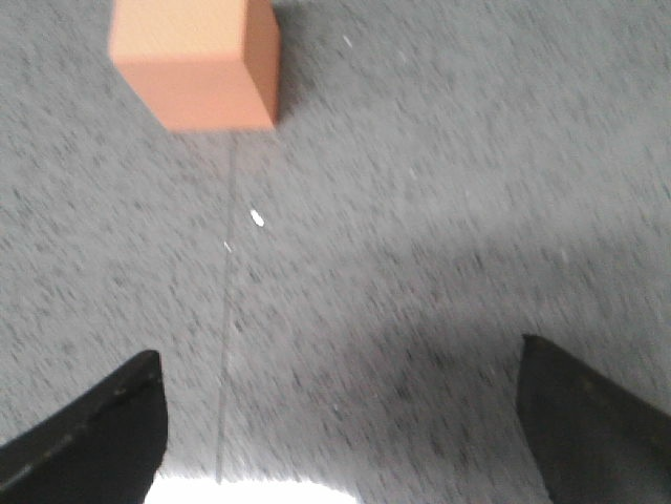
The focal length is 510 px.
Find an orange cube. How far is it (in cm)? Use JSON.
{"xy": [199, 60], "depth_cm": 22.8}
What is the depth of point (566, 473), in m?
0.095
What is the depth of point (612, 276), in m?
0.244
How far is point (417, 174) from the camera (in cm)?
26.8
